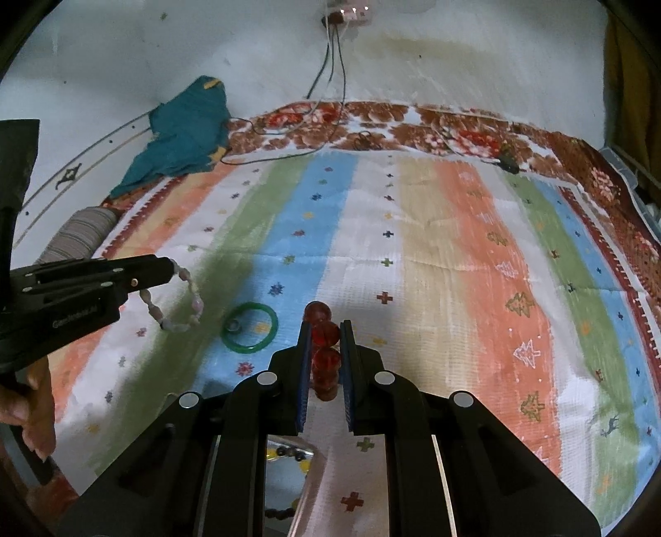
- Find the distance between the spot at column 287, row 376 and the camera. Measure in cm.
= 8.1
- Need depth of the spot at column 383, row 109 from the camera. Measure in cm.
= 74.2
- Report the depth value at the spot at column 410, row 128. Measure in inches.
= 26.9
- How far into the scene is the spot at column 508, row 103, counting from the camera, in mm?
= 606
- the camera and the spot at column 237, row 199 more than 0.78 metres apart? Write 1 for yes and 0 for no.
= 0
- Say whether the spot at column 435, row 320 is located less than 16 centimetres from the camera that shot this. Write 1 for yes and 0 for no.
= 0
